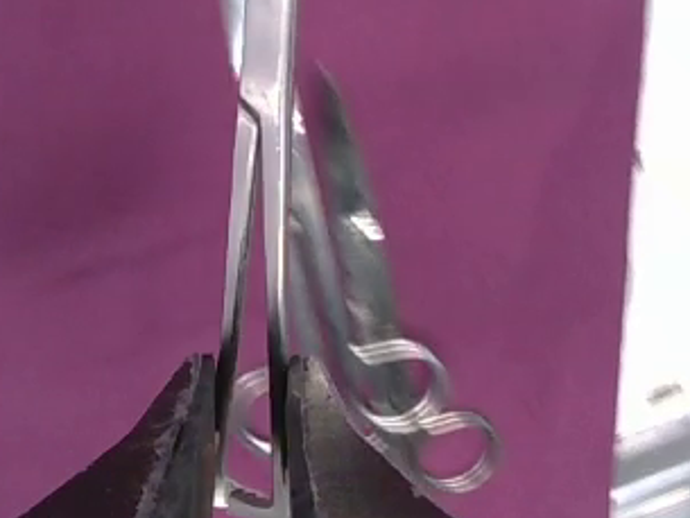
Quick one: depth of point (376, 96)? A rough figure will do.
about 20 cm
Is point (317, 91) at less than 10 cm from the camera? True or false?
false
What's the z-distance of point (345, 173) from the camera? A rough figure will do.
about 20 cm
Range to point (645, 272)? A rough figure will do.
about 24 cm
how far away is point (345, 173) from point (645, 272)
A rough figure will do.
about 9 cm
